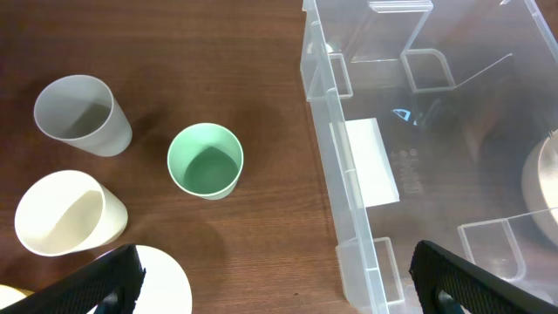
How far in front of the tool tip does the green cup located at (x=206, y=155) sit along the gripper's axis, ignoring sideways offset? About 25.0 cm.
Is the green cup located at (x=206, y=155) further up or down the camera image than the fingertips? Up.
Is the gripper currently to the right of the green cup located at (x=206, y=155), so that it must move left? Yes.
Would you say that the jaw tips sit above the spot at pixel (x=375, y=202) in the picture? No.
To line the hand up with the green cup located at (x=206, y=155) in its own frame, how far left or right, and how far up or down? Left by 9.2 cm, then down by 8.2 cm.
